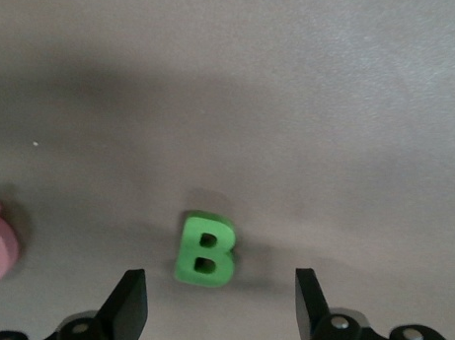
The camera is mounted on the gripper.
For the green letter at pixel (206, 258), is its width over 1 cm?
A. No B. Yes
B
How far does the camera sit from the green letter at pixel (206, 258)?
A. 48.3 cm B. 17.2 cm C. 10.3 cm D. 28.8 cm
B
